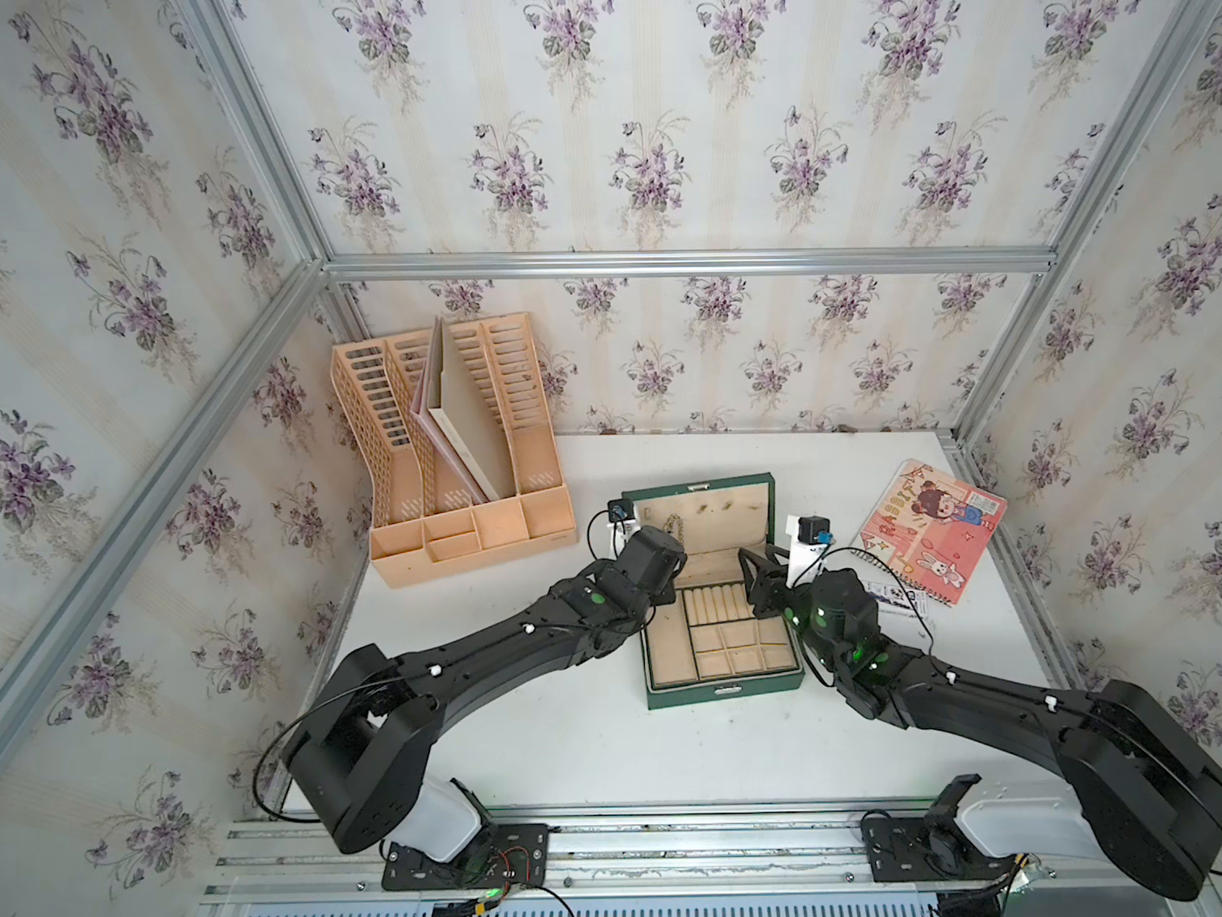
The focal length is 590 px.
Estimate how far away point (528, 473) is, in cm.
116.8
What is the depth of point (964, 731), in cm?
56.0
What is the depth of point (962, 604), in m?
0.979
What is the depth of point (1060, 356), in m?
1.002
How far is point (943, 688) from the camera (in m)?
0.571
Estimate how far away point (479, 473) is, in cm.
95.2
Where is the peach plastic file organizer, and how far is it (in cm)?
(445, 433), 87.6 cm
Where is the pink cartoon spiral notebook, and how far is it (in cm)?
(930, 530), 107.3 cm
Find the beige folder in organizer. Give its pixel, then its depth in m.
(464, 410), 1.029 m
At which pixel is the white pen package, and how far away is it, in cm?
(893, 600), 97.0 cm
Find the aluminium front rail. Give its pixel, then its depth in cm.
(755, 856), 76.0 cm
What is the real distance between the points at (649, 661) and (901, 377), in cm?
76.5
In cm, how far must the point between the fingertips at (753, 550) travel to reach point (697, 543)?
11.2
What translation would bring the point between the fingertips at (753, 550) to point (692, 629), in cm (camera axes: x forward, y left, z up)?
5.6, 8.4, -12.6
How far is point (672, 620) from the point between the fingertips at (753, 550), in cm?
18.2
